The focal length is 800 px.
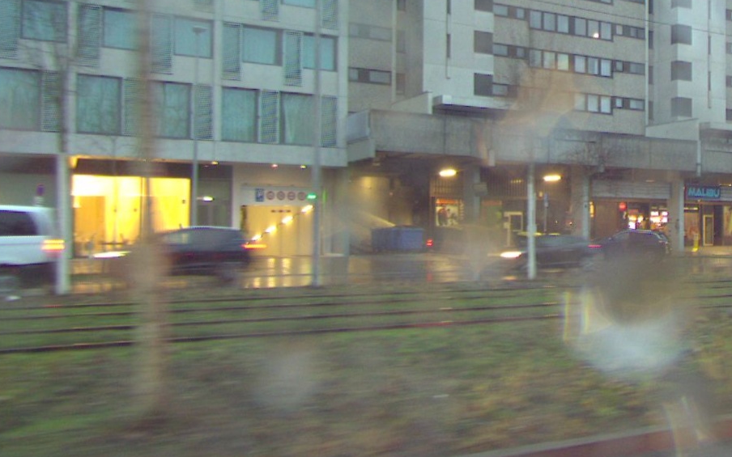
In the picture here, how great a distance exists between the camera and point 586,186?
124 ft

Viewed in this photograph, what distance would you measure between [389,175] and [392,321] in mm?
43147

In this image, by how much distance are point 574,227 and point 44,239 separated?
33332 mm

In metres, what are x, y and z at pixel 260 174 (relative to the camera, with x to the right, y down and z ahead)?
(-4.96, -2.55, 40.15)

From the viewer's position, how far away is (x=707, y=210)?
2265 inches

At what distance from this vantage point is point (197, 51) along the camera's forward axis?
37.1m

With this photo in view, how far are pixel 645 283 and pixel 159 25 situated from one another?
27.1 m

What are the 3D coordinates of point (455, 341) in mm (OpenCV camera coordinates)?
(954, 1146, 8392)

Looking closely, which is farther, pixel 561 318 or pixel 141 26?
pixel 141 26

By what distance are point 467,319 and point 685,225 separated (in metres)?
48.7

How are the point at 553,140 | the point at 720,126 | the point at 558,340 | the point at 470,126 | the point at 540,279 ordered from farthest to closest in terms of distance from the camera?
the point at 720,126 → the point at 553,140 → the point at 470,126 → the point at 540,279 → the point at 558,340

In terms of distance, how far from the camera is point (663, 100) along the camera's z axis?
2364 inches

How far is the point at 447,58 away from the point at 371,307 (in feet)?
139

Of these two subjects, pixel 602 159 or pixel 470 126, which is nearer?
pixel 470 126

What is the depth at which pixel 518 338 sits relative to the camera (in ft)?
28.2

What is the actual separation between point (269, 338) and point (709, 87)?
6022 centimetres

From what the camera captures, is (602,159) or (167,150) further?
(602,159)

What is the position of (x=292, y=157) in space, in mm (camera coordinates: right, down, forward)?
(-3486, -3421, 40877)

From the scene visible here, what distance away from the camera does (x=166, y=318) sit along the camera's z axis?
1030 cm

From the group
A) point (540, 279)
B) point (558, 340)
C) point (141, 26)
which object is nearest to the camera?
point (558, 340)

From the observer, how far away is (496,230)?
4914 cm

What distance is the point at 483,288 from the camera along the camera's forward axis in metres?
14.5

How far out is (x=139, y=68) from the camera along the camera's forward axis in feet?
118
